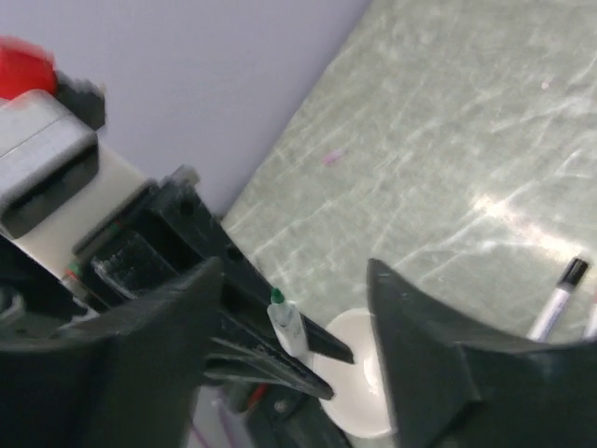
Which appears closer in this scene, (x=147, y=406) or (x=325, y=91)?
(x=147, y=406)

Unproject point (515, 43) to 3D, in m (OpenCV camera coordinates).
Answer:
(0.239, -0.203, 0.412)

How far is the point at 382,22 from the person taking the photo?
559mm

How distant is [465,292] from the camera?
375 millimetres

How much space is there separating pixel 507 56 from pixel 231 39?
375 millimetres

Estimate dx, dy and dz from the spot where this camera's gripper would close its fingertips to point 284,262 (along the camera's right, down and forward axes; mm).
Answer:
(-26, 43, 408)

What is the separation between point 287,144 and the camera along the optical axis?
62.9cm

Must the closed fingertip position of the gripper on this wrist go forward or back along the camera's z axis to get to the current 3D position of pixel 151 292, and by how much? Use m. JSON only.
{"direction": "back", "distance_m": 0.044}

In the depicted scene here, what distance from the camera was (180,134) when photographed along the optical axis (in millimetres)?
588

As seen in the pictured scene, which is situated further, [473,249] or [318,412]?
[318,412]

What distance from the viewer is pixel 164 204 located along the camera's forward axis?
0.165 meters

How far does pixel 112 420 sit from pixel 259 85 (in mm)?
599

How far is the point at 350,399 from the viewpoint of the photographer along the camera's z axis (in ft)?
1.277

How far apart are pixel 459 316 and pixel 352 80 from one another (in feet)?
1.772

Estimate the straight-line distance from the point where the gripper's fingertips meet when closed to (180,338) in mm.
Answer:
56

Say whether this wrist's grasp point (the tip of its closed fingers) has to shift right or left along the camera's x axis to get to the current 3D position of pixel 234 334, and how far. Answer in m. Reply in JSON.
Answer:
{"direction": "left", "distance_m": 0.027}

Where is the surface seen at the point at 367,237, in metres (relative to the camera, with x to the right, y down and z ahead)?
(0.079, 0.020, 0.473)

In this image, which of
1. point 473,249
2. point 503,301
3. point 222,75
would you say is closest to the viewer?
point 503,301

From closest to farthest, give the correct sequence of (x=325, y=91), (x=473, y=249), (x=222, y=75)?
(x=473, y=249), (x=222, y=75), (x=325, y=91)

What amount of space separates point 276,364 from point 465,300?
0.880ft

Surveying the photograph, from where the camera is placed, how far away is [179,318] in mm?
103

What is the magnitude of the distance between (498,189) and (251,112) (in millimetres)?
412

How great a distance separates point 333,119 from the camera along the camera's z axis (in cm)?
57.2

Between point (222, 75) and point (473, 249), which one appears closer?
point (473, 249)

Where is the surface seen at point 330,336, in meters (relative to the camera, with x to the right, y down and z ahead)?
(0.013, 0.059, 0.188)

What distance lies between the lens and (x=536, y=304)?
0.332 m

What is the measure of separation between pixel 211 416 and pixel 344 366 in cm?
28.3
